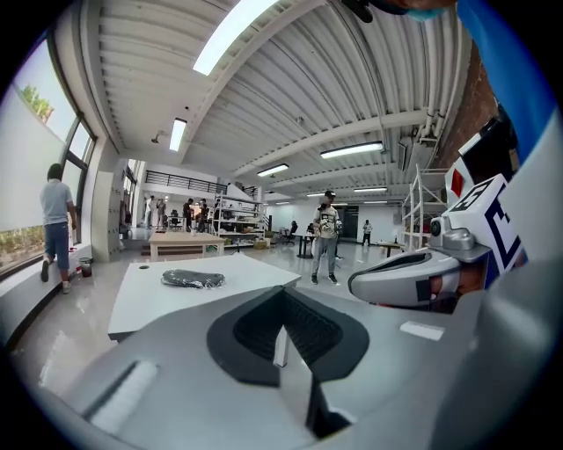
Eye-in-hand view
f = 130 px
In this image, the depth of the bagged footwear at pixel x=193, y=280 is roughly 47 centimetres.
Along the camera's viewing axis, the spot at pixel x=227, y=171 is 458 centimetres out.
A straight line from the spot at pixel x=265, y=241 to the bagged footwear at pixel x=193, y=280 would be 454 centimetres long.
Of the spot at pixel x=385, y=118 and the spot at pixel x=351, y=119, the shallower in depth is the spot at pixel x=385, y=118.
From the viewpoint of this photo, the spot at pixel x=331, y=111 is 171 centimetres away.
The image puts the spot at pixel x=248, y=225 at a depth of 506 centimetres.
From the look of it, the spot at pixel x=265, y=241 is 498 centimetres from the camera.
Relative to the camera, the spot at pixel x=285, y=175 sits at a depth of 483 centimetres.
